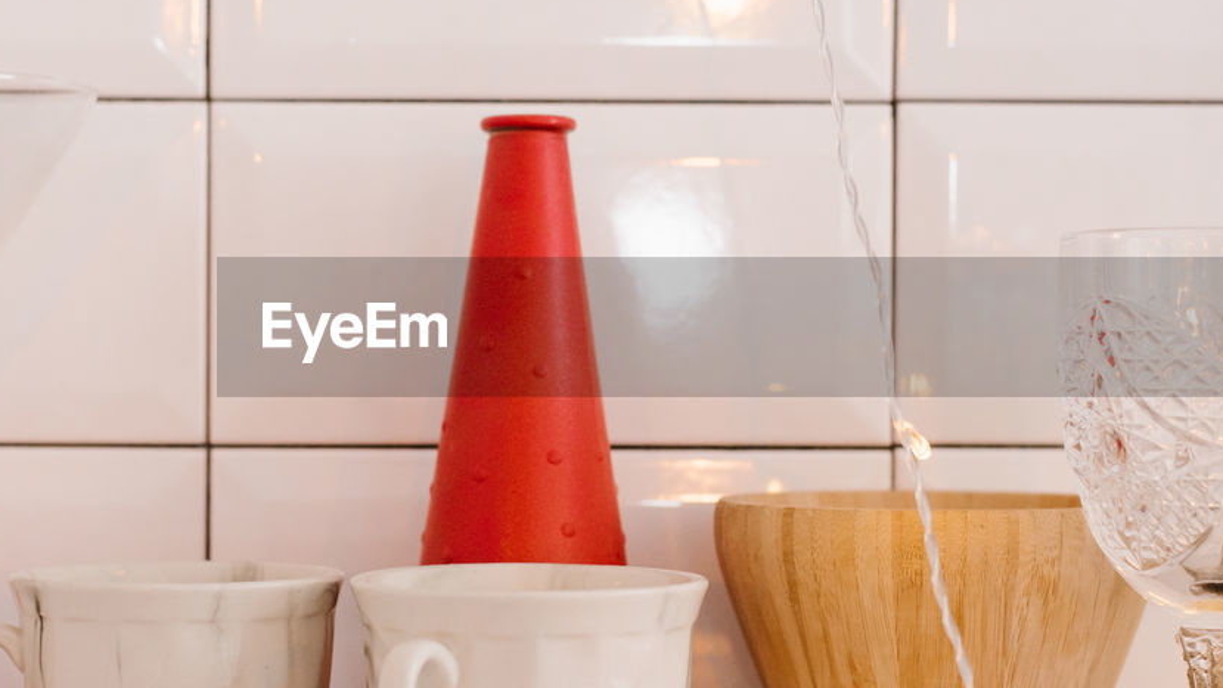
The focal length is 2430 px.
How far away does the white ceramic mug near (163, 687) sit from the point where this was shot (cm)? Roughly 61.9cm
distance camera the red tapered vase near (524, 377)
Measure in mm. Roughly 692mm
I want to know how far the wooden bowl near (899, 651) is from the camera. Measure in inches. Roughly 25.4in
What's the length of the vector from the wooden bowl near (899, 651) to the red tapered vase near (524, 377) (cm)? Roughly 13.1cm
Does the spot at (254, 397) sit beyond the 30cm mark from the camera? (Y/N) Y
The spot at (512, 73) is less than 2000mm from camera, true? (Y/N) Y
